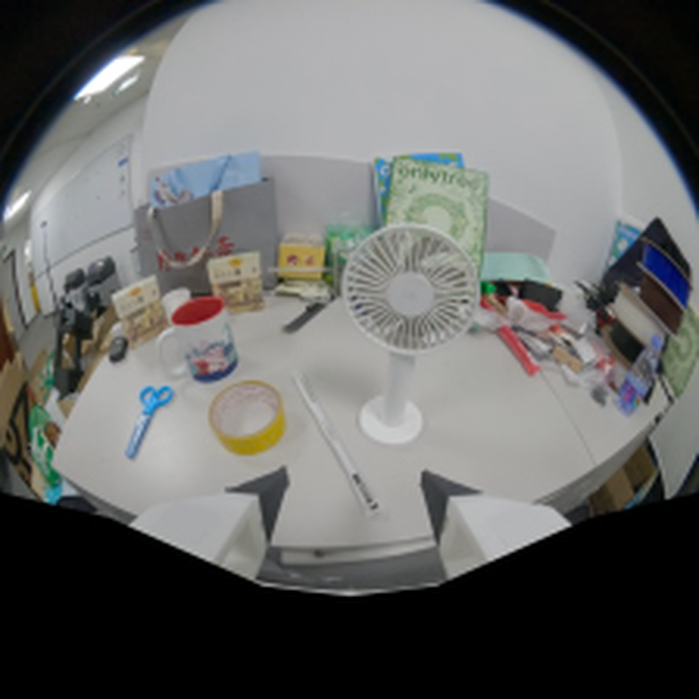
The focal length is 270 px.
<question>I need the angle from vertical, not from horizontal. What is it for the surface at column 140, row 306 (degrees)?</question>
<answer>About 1°</answer>
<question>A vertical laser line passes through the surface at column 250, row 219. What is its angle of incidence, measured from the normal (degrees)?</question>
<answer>About 89°</answer>
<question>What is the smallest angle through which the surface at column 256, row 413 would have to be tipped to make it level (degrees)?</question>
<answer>About 1°</answer>
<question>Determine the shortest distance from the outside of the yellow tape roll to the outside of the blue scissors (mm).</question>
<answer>About 85 millimeters</answer>
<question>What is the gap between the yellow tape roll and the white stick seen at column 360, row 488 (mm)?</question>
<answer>About 25 millimeters</answer>
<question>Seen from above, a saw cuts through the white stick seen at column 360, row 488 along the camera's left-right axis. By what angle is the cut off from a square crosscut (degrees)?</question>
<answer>About 29°</answer>
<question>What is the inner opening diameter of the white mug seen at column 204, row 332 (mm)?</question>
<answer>About 73 millimeters</answer>
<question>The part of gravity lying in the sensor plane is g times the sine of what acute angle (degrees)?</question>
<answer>About 53°</answer>
